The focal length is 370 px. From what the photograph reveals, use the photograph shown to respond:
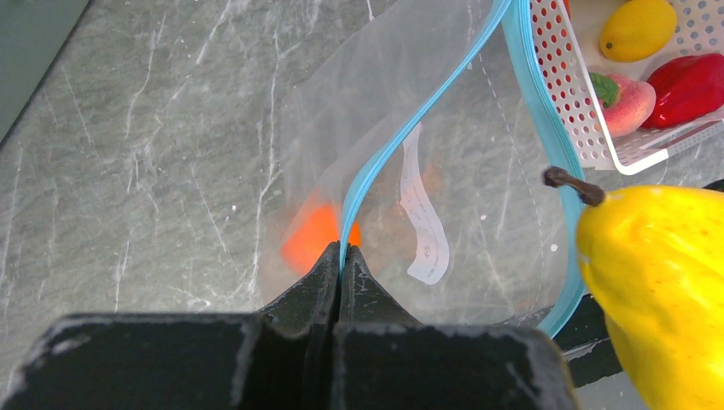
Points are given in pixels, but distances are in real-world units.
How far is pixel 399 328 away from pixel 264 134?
386mm

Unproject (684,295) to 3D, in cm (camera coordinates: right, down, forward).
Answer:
(7.2, 1.9, 8.1)

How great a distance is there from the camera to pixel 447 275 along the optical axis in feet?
1.446

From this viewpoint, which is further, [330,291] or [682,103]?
[682,103]

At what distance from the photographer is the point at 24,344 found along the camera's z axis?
36.3cm

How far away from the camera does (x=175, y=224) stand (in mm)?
382

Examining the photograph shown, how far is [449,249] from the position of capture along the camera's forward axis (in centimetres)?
43.9

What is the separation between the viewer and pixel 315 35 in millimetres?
398

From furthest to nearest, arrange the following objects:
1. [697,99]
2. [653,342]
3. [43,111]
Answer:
1. [697,99]
2. [43,111]
3. [653,342]

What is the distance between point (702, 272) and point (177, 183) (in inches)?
15.87

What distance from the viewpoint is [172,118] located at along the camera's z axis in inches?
14.83

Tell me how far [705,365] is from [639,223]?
0.036 m

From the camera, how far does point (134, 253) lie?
377 mm

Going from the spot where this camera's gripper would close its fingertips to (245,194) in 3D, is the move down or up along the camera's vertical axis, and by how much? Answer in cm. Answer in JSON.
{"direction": "up", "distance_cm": 3.1}

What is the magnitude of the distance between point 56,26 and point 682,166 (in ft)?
2.465

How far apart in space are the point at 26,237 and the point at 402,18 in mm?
450

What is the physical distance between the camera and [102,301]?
1.226 feet

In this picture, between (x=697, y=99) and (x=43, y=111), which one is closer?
(x=43, y=111)

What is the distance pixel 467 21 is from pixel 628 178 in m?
0.295

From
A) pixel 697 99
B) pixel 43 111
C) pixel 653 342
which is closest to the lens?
pixel 653 342

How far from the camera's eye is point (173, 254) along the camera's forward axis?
1.259 feet

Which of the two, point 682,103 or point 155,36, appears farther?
point 682,103

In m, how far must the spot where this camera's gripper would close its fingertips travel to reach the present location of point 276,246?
0.269

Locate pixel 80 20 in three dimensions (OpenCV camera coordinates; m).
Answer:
(-0.274, -0.183, 0.356)

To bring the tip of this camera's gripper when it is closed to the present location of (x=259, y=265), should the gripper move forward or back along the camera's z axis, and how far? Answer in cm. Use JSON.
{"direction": "forward", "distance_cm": 25.1}

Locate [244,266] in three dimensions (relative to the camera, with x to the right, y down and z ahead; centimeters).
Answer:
(-12.6, 6.4, 39.7)

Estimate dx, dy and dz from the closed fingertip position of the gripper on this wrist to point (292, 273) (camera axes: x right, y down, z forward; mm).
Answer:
(-70, 56, 258)
